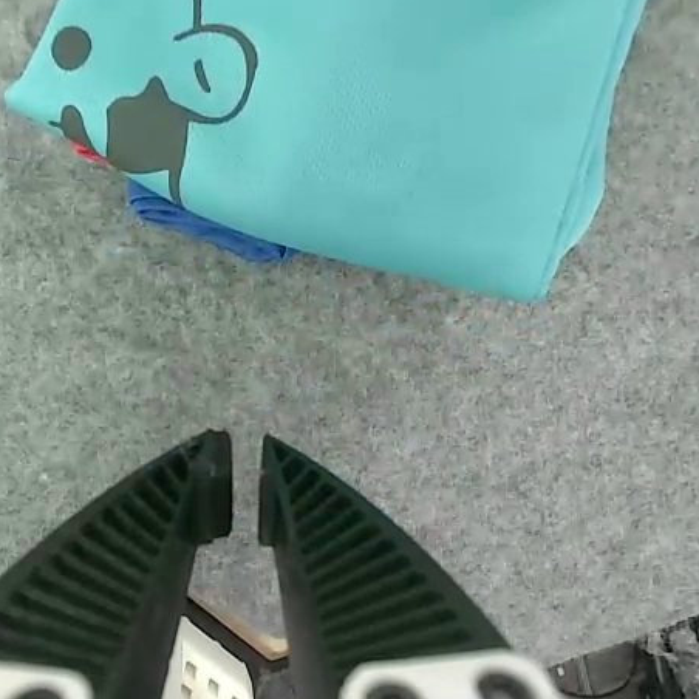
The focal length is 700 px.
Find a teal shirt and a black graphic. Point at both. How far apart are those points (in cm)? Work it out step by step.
Teal shirt: pixel (402, 119), depth ≈ 16.9 cm
Black graphic: pixel (149, 124), depth ≈ 17.4 cm
Difference across the image ≈ 6.2 cm
Depth difference = 17.4 - 16.9 = 0.5 cm
Distance = sqrt(difference across the image^2 + depth difference^2) = sqrt(6.2^2 + 0.5^2) = 6.2 cm
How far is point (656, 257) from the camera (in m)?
0.253
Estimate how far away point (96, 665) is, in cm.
8.0
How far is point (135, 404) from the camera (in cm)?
24.6
